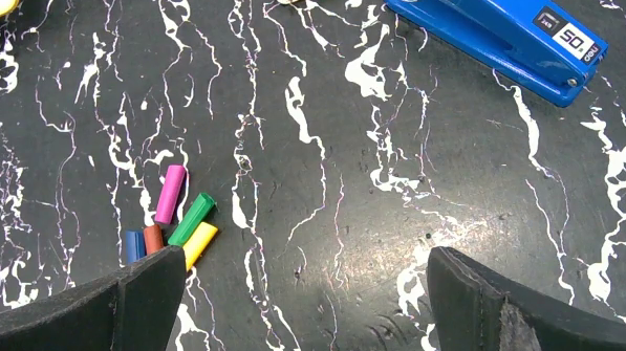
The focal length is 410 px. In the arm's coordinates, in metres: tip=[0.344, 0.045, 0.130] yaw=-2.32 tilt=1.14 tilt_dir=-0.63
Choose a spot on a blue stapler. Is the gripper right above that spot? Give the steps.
Blue stapler: pixel (495, 20)
Where the gripper would land: (355, 278)
Error right in the picture ≈ 0.090 m
Error up in the picture ≈ 0.142 m
Picture right, in the arm's axes = (cos(yaw), sin(yaw)) = (cos(-2.32), sin(-2.32)) = (-0.681, -0.732)
Picture up, in the arm's axes = (-sin(yaw), cos(yaw)) = (0.732, -0.681)
Move = error right · picture right + error up · picture up = 0.090 · (-0.681, -0.732) + 0.142 · (0.732, -0.681) = (0.043, -0.163) m
Goal = tip + move = (0.344, 0.045) + (0.043, -0.163) = (0.387, -0.118) m
Length of the move = √(0.043² + (-0.163)²) = 0.169 m
Lined up (within 0.02 m)? 0.169 ≥ 0.02, so no
